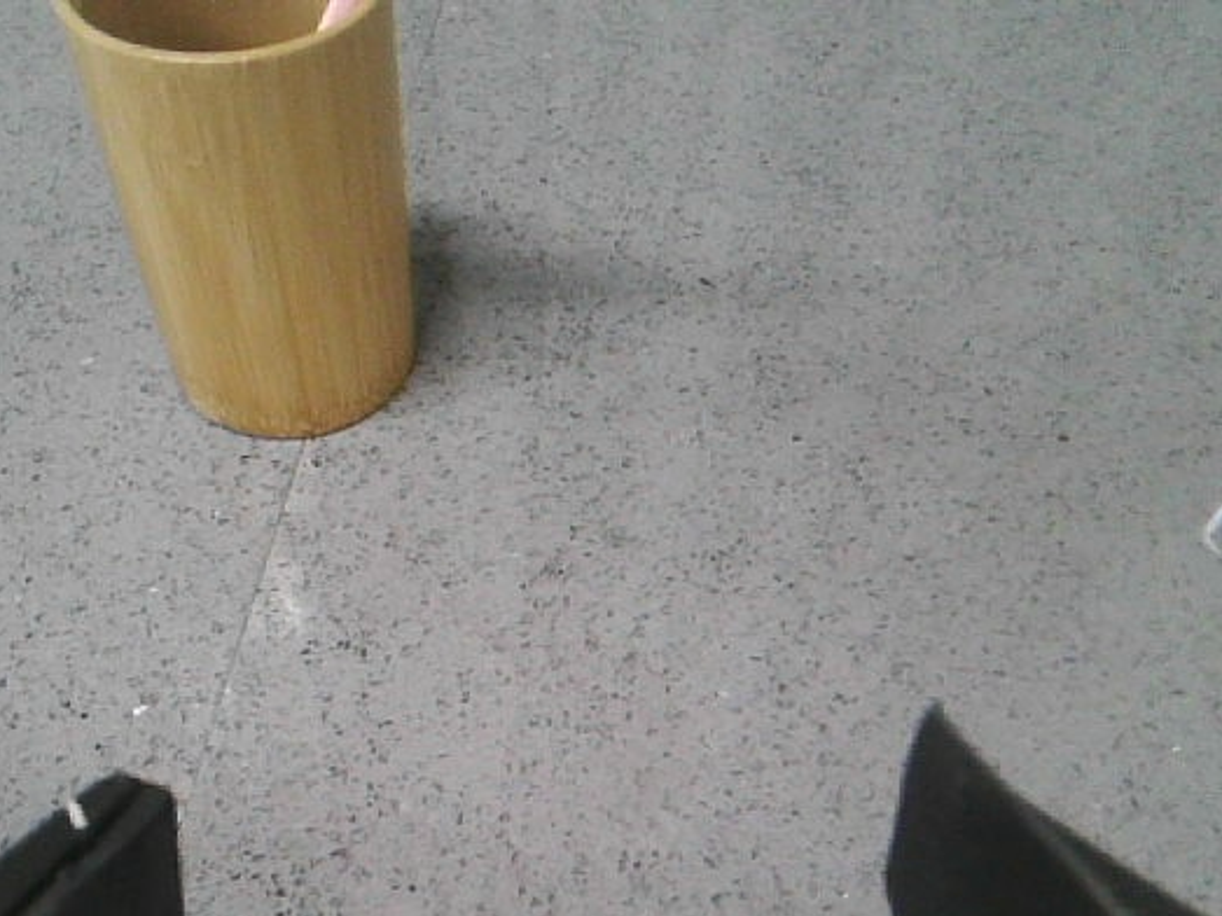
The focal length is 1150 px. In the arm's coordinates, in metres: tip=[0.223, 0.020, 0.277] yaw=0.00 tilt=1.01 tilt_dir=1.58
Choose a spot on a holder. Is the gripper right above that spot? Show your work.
Holder: at (279, 258)
Going straight down, the gripper lands: below the picture
Gap right in the picture ≈ -0.064 m
Gap up in the picture ≈ 0.198 m
Picture right, in the arm's axes = (cos(yaw), sin(yaw)) = (cos(0.00), sin(0.00)) = (1.000, 0.000)
Picture up, in the arm's axes = (-sin(yaw), cos(yaw)) = (0.000, 1.000)
Move = gap right × picture right + gap up × picture up = -0.064 × (1.000, 0.000) + 0.198 × (0.000, 1.000) = (-0.064, 0.198) m
Target = tip + move = (0.223, 0.020) + (-0.064, 0.198) = (0.159, 0.218) m
Length of the move = √((-0.064)² + 0.198²) = 0.208 m
Lined up (within 0.02 m)? 0.208 ≥ 0.02, so no
